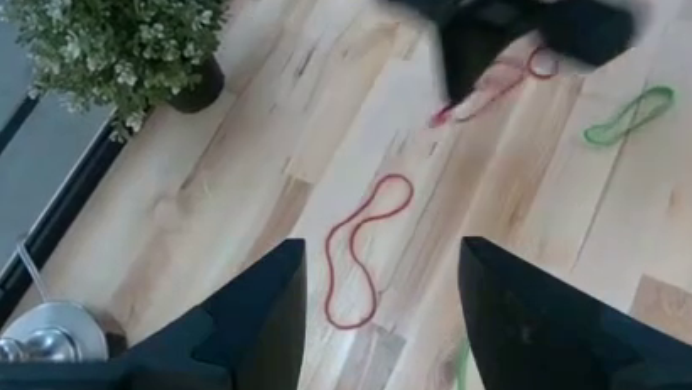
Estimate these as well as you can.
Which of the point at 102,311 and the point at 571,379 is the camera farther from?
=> the point at 102,311
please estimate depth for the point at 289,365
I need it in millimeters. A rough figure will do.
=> approximately 89 millimeters
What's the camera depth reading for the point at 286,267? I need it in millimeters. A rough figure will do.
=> approximately 91 millimeters
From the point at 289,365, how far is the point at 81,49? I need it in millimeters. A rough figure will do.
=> approximately 385 millimeters
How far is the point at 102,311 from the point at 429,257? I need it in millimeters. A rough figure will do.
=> approximately 302 millimeters
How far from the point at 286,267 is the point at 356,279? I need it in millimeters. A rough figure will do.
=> approximately 362 millimeters
